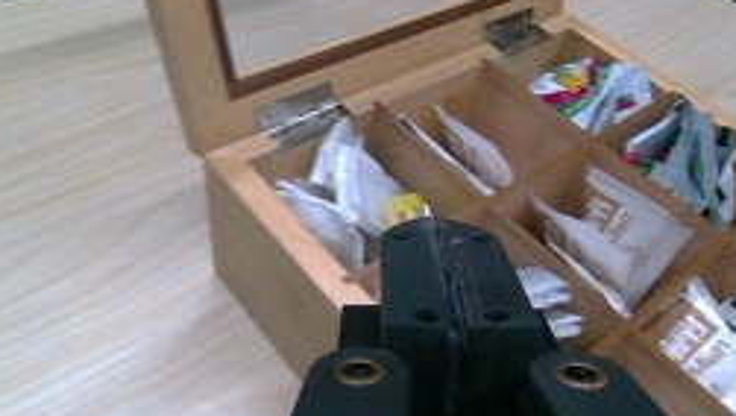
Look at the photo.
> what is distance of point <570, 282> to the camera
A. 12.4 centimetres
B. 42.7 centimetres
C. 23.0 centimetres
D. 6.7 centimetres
C
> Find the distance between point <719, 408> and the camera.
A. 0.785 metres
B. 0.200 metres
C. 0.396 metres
B
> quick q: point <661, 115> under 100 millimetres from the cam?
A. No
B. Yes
A
